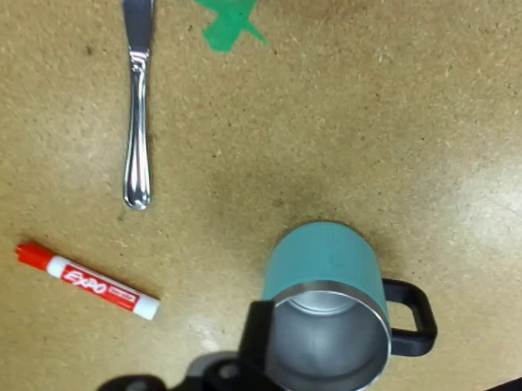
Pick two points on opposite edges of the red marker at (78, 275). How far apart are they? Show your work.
True size ~ 12.4 cm
Endpoints: (17, 247), (155, 311)
Apparent size = sqrt((155 - 17)**2 + (311 - 247)**2) = 152 px
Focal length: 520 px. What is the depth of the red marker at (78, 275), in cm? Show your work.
Distance = focal length * true size / apparent size = 520 * 12.4 / 152 = 42.4 cm
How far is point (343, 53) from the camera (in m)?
0.372
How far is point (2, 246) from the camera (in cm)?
45.6
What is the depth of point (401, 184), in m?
0.416
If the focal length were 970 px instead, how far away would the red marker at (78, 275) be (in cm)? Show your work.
Distance = focal length * true size / apparent size = 970 * 12.4 / 152 = 79.1 cm
